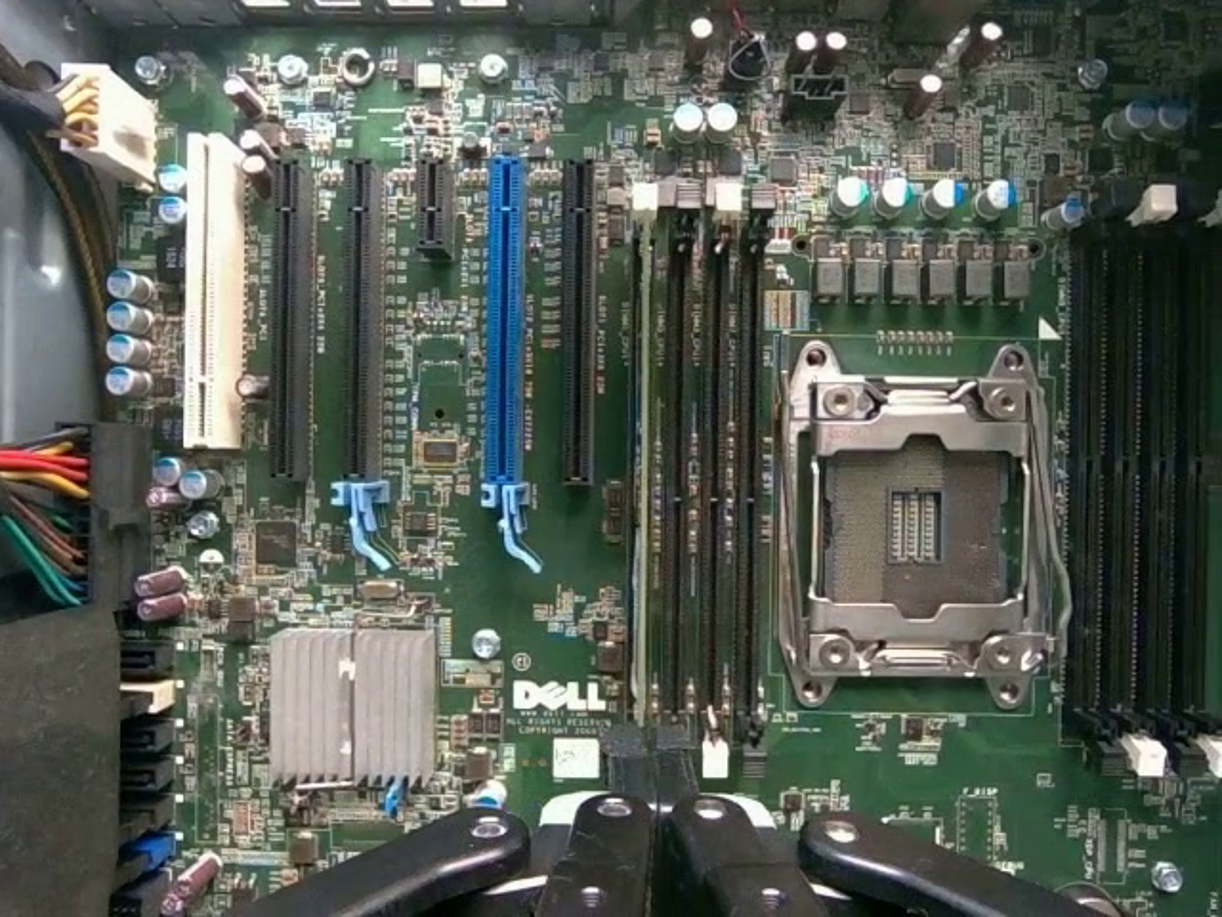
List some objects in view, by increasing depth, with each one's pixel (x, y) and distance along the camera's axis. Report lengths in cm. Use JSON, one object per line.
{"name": "multicolored wire bundle", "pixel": [44, 482], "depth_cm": 18.8}
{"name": "blue expansion slot", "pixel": [503, 490], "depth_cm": 20.5}
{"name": "cylindrical capacitor", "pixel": [699, 31], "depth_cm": 20.6}
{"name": "white expansion slot", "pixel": [214, 237], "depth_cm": 20.7}
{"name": "cylindrical capacitor", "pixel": [235, 88], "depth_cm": 20.9}
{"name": "cylindrical capacitor", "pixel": [921, 98], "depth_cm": 20.9}
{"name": "cylindrical capacitor", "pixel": [993, 199], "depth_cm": 20.9}
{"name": "cylindrical capacitor", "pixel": [720, 119], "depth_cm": 21.0}
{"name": "black expansion slot", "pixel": [579, 245], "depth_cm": 21.0}
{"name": "cylindrical capacitor", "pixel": [894, 193], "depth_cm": 21.0}
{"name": "black expansion slot", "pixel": [363, 178], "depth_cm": 21.0}
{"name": "cylindrical capacitor", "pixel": [688, 119], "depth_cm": 21.0}
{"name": "black expansion slot", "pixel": [293, 285], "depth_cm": 21.1}
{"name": "cylindrical capacitor", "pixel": [848, 195], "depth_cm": 21.1}
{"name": "cylindrical capacitor", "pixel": [121, 381], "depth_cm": 21.3}
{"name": "cylindrical capacitor", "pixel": [121, 316], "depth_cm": 21.3}
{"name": "cylindrical capacitor", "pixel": [130, 285], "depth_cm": 21.3}
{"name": "cylindrical capacitor", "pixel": [197, 484], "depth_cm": 21.3}
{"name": "cylindrical capacitor", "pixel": [130, 350], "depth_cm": 21.3}
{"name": "cylindrical capacitor", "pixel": [168, 606], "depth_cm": 21.6}

